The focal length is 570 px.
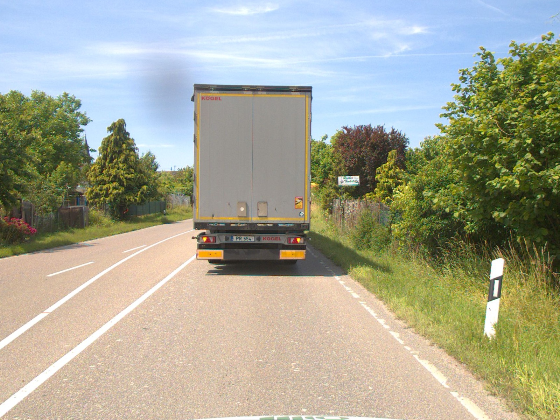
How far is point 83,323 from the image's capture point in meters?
7.38

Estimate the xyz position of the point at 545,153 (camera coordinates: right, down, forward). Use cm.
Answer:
(409, -84, 873)

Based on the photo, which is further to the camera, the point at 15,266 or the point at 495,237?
the point at 15,266

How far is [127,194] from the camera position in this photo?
42341 mm

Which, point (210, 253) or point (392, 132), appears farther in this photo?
point (392, 132)

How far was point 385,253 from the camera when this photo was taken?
1647 centimetres

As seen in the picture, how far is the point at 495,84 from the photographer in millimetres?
9225

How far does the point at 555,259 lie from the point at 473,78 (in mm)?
3183

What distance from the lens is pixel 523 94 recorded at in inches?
370

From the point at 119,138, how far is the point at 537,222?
3753 centimetres

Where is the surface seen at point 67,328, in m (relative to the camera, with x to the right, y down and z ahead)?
(-2.67, 1.41, 7.08)

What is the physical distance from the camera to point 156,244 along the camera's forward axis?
2187cm

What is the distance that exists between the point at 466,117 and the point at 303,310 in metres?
4.42

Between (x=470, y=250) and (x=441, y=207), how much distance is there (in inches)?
50.2

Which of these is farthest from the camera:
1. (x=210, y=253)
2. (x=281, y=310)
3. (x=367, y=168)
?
(x=367, y=168)

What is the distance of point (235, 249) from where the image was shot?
1304 cm

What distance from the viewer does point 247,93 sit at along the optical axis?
12.1 m

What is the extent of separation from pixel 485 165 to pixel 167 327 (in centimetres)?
588

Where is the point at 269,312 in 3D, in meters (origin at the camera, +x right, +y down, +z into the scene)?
(-0.15, 1.42, 8.24)

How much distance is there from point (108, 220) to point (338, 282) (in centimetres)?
2986

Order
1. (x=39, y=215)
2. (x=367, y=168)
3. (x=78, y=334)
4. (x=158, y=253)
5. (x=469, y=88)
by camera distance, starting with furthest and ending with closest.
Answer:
(x=367, y=168), (x=39, y=215), (x=158, y=253), (x=469, y=88), (x=78, y=334)

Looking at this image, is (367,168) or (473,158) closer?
(473,158)

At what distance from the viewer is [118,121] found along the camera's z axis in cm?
4356
